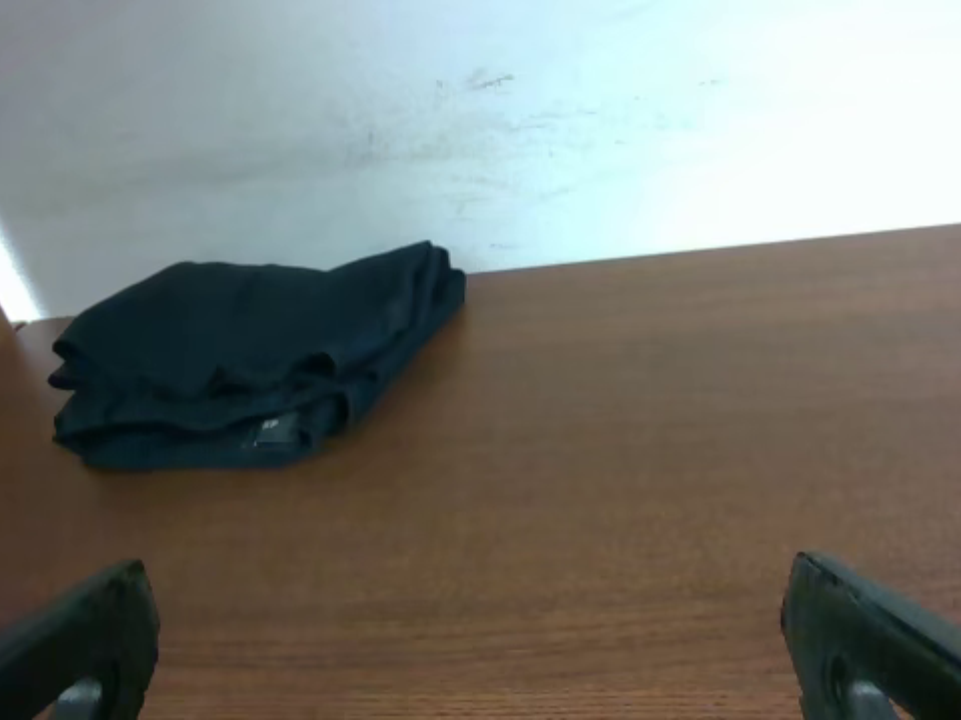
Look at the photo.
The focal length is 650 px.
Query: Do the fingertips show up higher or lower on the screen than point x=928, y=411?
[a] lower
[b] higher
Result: a
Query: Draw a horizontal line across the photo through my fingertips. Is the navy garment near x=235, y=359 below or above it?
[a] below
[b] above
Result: b
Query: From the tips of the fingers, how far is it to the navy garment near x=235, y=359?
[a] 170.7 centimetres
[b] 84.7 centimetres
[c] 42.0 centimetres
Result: c
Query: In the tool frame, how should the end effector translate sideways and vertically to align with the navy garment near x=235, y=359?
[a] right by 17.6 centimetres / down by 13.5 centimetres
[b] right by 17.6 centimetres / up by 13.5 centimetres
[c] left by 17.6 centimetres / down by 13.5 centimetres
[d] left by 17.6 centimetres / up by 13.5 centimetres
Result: c
